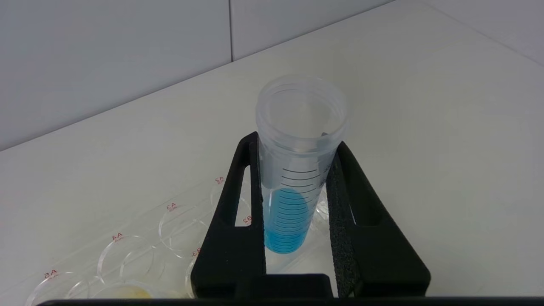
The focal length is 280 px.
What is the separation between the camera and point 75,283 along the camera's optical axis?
0.22 metres

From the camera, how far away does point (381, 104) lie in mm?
367

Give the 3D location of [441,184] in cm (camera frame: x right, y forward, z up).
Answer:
(18.9, 29.8, -3.7)

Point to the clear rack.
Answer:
[140,242]

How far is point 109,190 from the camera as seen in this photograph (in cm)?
26.6

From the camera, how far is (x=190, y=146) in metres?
0.30

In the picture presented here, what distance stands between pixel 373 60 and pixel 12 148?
474 mm

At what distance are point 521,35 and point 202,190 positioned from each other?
55.3cm

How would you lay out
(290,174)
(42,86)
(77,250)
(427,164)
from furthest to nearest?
(427,164) → (42,86) → (77,250) → (290,174)

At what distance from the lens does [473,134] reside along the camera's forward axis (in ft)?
1.14

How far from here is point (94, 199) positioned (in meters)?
0.26

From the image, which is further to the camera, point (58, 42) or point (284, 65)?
point (284, 65)

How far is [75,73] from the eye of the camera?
0.28 meters

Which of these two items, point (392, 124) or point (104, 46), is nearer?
point (104, 46)

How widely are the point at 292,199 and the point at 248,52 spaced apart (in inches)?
13.01

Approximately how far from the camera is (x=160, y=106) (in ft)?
1.10

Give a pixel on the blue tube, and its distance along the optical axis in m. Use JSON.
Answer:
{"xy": [293, 186], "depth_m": 0.111}

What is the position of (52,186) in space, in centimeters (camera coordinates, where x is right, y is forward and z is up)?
(-21.1, 26.4, -3.4)

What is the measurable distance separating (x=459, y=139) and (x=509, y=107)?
0.12m
